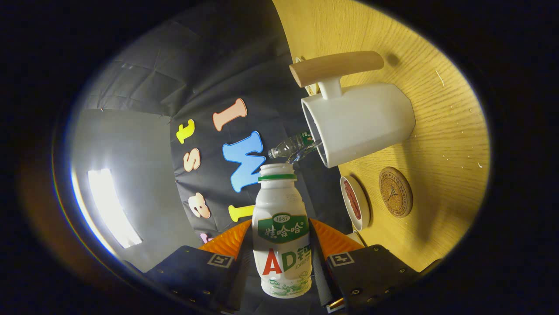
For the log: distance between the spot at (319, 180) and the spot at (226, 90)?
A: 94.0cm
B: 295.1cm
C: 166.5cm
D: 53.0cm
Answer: A: 94.0cm
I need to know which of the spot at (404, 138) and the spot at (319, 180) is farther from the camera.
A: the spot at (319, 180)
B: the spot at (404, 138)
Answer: A: the spot at (319, 180)
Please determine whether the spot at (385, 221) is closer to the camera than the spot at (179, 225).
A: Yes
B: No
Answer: A: Yes
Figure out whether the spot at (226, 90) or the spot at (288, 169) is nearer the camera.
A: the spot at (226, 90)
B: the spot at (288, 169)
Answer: B: the spot at (288, 169)
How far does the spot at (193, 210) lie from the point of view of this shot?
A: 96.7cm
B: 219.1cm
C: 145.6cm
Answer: A: 96.7cm
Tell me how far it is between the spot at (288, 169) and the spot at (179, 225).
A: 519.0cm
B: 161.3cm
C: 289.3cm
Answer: B: 161.3cm
